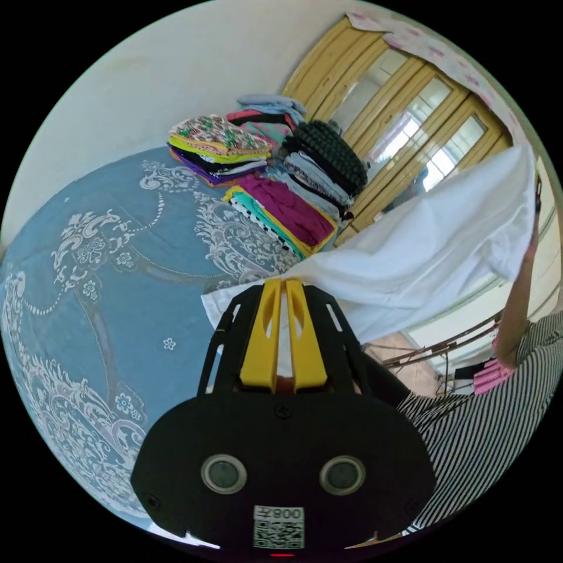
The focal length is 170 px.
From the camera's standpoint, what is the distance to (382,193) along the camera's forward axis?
1339 mm

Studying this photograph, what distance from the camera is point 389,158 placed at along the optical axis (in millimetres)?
1066

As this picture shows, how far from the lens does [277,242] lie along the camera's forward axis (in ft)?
2.26

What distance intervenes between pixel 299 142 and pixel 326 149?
0.19m

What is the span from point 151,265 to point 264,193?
20.15 inches

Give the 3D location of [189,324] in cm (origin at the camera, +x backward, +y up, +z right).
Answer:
(-38.9, -10.2, -25.1)

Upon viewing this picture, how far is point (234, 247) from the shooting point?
581mm

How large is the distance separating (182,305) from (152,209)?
43.2 cm

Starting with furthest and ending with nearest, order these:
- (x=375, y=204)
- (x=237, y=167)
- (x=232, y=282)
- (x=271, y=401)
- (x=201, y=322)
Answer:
(x=375, y=204), (x=237, y=167), (x=232, y=282), (x=201, y=322), (x=271, y=401)

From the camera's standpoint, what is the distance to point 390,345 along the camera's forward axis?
5.948 ft

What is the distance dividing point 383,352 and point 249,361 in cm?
214.6

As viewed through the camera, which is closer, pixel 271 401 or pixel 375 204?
pixel 271 401

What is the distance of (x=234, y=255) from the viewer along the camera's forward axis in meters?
0.56

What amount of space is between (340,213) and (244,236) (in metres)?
0.63

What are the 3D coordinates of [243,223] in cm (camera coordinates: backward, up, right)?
(-65.7, 26.2, -17.2)

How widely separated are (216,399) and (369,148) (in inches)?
73.35

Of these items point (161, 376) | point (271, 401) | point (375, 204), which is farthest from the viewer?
point (375, 204)

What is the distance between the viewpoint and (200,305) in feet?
1.41

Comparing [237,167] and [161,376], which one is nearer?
[161,376]

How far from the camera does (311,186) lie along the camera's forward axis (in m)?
0.93

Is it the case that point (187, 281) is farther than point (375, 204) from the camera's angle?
No

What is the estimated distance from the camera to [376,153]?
1107 millimetres

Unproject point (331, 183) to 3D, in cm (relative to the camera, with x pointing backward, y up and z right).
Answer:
(-86.6, 61.6, 28.9)
